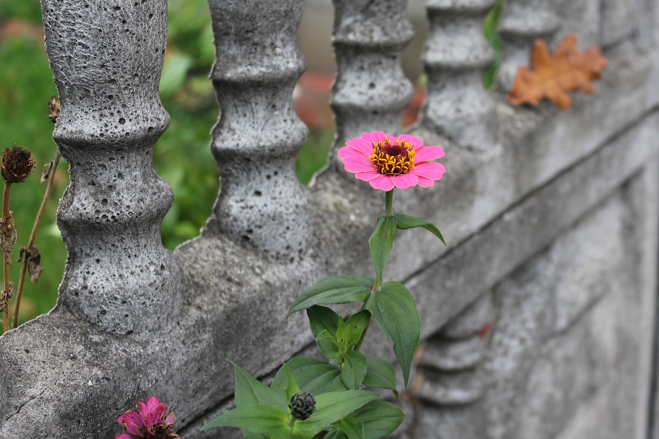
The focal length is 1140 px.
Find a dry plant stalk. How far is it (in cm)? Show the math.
Position in the image: (32, 249)
Edges: (16, 326), (56, 97)
Apparent size = √((56 − 16)² + (326 − 97)²) = 232 px
Physical size ≈ 14.7 cm
Depth = focal length × physical size / apparent size = 1140 × 14.7 / 232 = 72.2 cm
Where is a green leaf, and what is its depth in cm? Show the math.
Position in the image: (397, 321)
Edges: (386, 282), (406, 386)
Apparent size = √((406 − 386)² + (386 − 282)²) = 106 px
Physical size ≈ 6.0 cm
Depth = focal length × physical size / apparent size = 1140 × 6.0 / 106 = 64.5 cm
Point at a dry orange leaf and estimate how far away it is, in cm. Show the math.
Position in the image: (557, 74)
Edges: (508, 94), (601, 54)
Apparent size = √((601 − 508)² + (94 − 54)²) = 101 px
Physical size ≈ 9.4 cm
Depth = focal length × physical size / apparent size = 1140 × 9.4 / 101 = 106.1 cm
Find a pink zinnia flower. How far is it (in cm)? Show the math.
Position in the image: (391, 161)
Edges: (339, 153), (445, 169)
Apparent size = √((445 − 339)² + (169 − 153)²) = 107 px
Physical size ≈ 6.1 cm
Depth = focal length × physical size / apparent size = 1140 × 6.1 / 107 = 65.0 cm
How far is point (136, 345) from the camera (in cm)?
68.7
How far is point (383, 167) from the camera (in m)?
0.640
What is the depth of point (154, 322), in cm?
69.3
